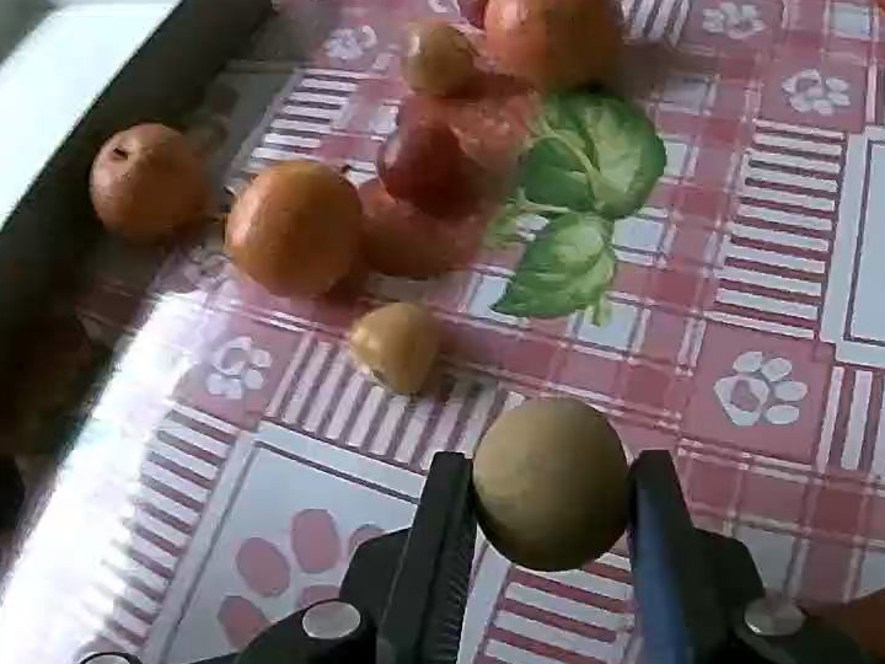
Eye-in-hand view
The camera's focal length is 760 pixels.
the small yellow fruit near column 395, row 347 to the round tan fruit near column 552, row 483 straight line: 0.07 m
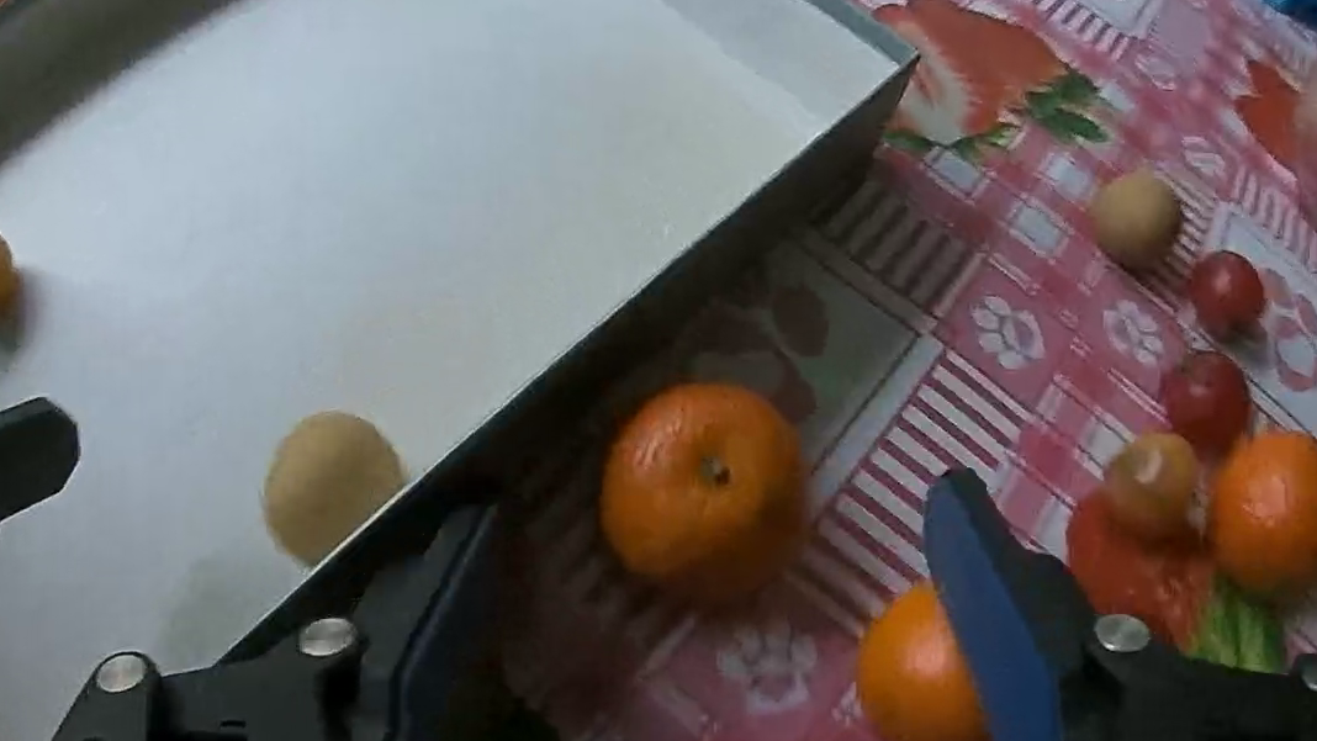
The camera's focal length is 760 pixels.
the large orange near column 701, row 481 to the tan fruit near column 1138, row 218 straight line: 0.14 m
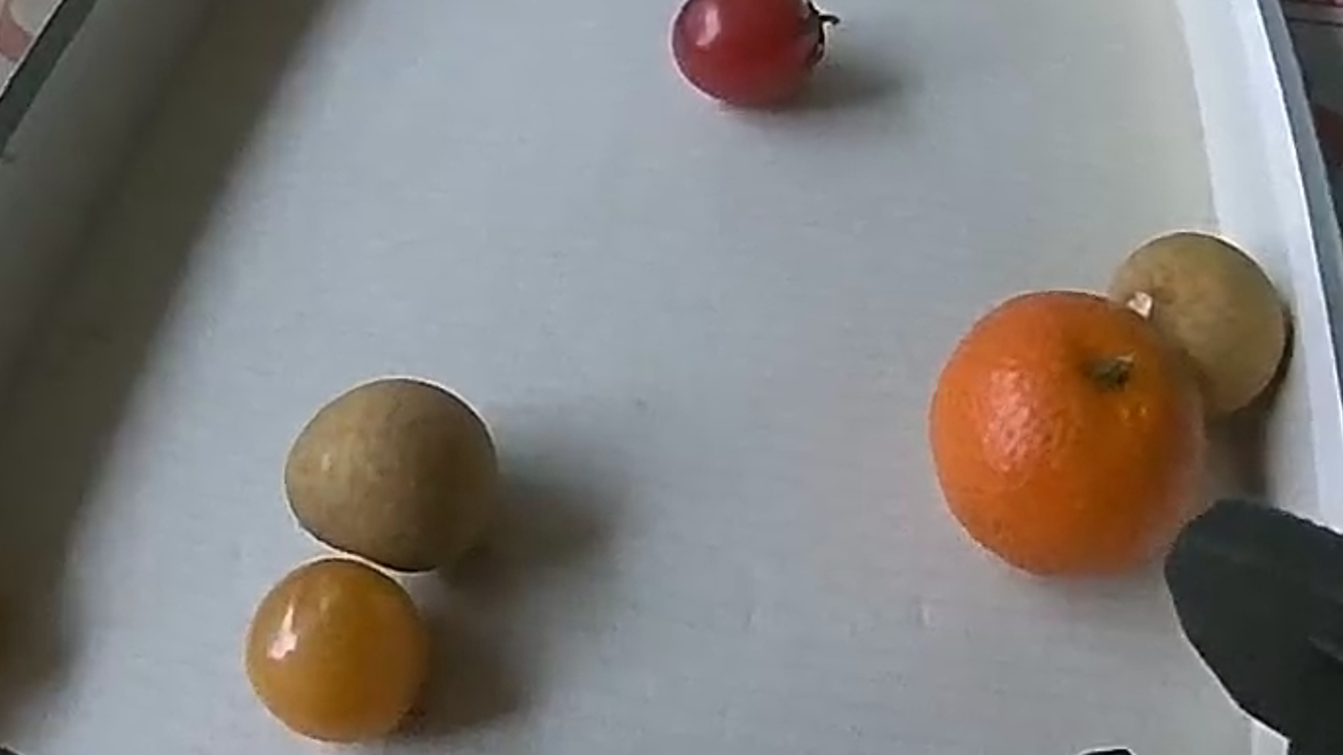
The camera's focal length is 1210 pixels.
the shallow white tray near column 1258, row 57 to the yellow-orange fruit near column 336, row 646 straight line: 0.17 m
